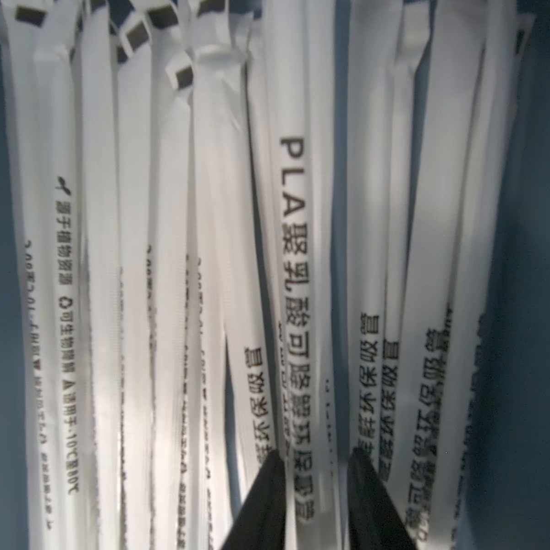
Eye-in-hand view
the outer straw @ (458,29) camera depth = 0.081 metres
the outer straw @ (458,29) up/down from approach axis (gripper frame) = 0.107 metres up
the outer straw @ (458,29) offset from gripper (L/R) = 0.039 metres right
